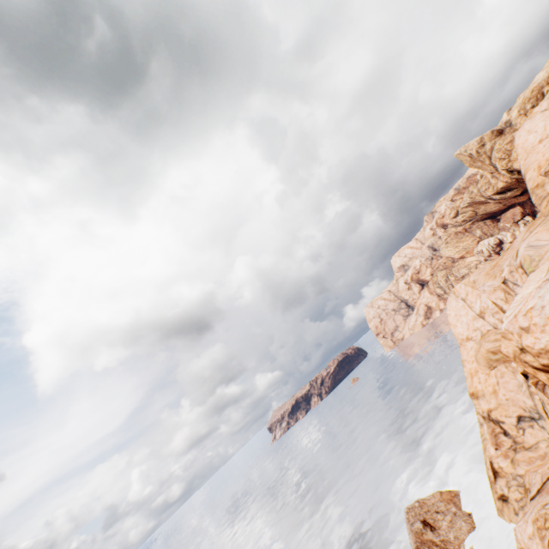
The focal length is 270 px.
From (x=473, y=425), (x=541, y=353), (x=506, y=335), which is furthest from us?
(x=473, y=425)

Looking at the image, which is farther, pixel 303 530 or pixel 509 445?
pixel 303 530

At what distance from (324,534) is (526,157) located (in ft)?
223

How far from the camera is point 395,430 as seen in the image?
2621 inches

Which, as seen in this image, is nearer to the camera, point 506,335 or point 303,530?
point 506,335

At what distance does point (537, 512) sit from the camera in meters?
19.6

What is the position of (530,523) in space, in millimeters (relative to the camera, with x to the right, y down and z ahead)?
(18365, 17873, 19688)

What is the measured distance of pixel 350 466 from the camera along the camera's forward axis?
69062 mm

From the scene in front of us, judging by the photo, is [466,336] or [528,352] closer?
[528,352]

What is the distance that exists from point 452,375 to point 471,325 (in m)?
42.9

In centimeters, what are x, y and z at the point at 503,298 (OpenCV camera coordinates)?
(2236, 231, 2684)

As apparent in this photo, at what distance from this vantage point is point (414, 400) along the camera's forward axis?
240 ft

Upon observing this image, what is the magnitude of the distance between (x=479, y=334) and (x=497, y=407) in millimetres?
8923

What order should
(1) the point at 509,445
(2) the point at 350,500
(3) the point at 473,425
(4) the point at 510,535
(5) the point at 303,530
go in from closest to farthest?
1. (4) the point at 510,535
2. (1) the point at 509,445
3. (3) the point at 473,425
4. (2) the point at 350,500
5. (5) the point at 303,530

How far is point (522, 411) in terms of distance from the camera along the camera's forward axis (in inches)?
1202

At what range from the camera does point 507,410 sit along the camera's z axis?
32.3 meters

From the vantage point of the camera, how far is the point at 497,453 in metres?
31.1

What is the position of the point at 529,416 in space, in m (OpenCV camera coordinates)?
(27.67, 15.39, 29.77)

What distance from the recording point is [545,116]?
1076 inches

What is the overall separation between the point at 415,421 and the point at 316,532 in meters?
30.8

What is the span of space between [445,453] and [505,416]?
17928 mm

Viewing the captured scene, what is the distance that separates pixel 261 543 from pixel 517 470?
7113 cm

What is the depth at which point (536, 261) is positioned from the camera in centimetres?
2134
